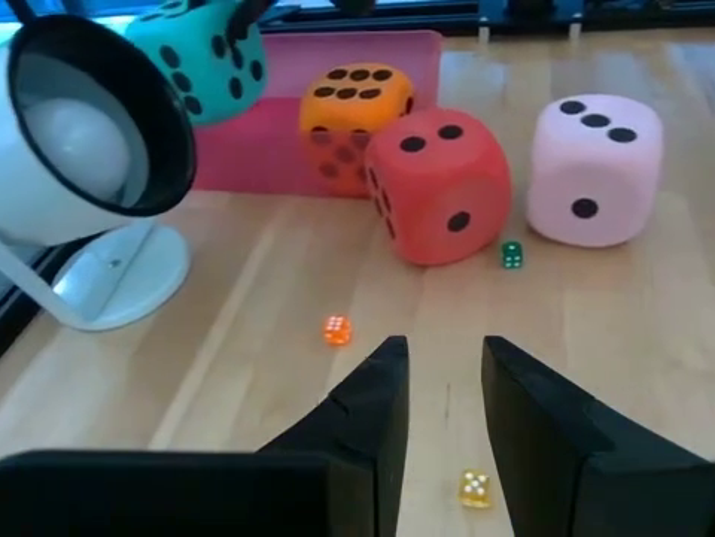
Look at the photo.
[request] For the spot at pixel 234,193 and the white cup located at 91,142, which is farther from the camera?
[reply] The spot at pixel 234,193.
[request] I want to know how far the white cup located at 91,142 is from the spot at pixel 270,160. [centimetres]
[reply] Approx. 15.2 centimetres.
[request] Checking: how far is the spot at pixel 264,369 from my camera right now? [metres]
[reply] Approx. 0.314 metres.
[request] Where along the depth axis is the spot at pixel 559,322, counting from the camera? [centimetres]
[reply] Approx. 30.2 centimetres.
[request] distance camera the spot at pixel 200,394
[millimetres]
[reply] Approx. 309 millimetres.
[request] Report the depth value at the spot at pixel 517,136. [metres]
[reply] Approx. 0.453 metres.
